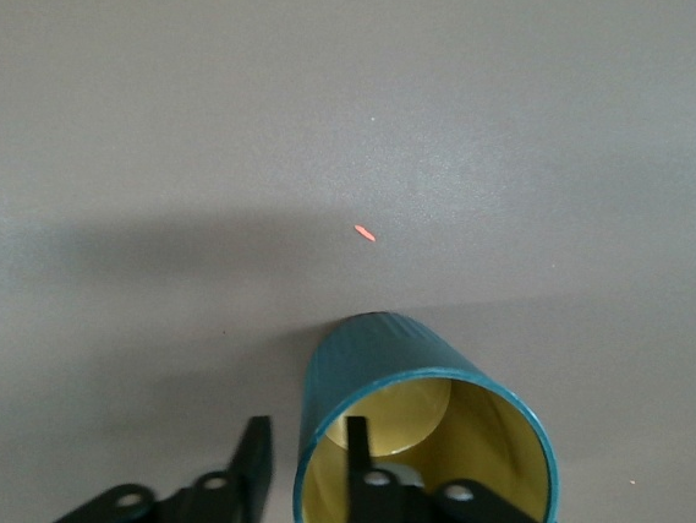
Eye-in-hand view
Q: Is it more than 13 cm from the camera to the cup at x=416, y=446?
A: Yes
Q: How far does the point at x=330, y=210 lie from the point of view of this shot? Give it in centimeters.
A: I'd say 22.6 cm.
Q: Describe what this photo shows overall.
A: A cup lies on its side on a plain grey surface, with its open end facing the camera. It is blue on the outside and yellow on the inside, and black gripper fingers reach in from the bottom edge. A tiny orange-pink fleck sits on the surface beyond the cup, and soft shadows fall to the left.
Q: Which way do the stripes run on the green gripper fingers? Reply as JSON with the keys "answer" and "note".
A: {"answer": null, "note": "The gripper fingers are black, not green, and no stripes are visible on them."}
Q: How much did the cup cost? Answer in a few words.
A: Can't tell from the photo.
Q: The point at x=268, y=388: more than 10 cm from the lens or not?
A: Yes
